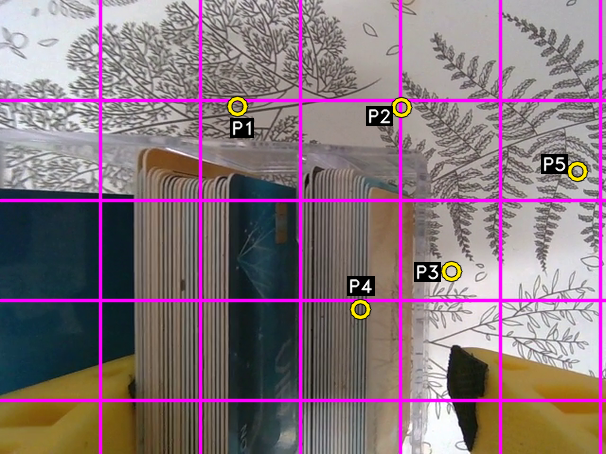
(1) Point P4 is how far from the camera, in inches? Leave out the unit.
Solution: 3
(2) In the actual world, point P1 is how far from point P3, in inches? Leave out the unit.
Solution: 4
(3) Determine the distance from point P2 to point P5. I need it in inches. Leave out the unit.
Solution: 3
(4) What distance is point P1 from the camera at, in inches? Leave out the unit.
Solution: 6
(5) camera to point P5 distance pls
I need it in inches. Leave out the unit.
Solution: 6
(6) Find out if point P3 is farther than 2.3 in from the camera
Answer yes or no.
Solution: yes
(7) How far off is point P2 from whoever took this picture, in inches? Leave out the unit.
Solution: 6
